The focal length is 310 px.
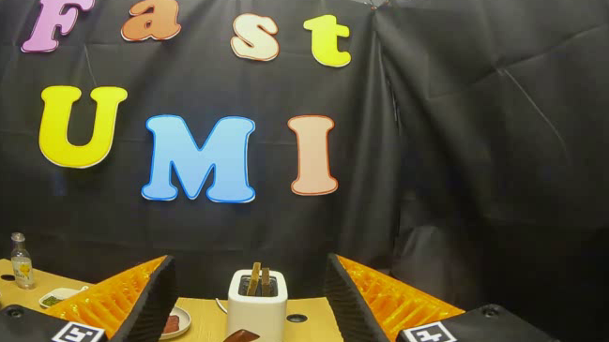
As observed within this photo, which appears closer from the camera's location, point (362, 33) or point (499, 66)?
point (499, 66)

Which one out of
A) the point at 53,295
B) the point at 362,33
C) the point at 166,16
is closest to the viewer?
the point at 53,295

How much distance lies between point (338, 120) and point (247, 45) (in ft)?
1.502

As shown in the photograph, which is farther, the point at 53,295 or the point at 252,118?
the point at 252,118

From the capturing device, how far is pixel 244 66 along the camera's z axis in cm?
98.1

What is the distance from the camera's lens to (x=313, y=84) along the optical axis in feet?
3.441

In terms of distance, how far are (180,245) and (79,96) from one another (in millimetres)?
666

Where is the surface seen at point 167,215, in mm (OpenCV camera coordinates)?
(-419, 170, 857)

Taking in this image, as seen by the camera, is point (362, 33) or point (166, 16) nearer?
point (166, 16)

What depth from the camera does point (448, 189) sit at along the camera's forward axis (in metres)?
0.838

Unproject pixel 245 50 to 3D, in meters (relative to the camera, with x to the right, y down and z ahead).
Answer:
(-0.205, -0.497, 0.990)

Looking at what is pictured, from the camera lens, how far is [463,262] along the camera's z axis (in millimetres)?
745

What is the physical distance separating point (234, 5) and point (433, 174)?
1.022m

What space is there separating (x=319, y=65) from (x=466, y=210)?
0.777 m

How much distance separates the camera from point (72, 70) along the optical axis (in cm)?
75.0

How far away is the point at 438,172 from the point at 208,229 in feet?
2.438

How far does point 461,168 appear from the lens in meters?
0.780

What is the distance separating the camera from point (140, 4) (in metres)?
0.843

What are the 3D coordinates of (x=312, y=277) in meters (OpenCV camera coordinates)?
(0.038, 0.418, 0.975)

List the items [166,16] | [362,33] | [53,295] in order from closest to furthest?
[53,295]
[166,16]
[362,33]

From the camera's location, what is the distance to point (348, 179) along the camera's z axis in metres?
1.039

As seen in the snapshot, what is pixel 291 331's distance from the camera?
666 millimetres

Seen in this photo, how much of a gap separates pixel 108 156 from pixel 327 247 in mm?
804
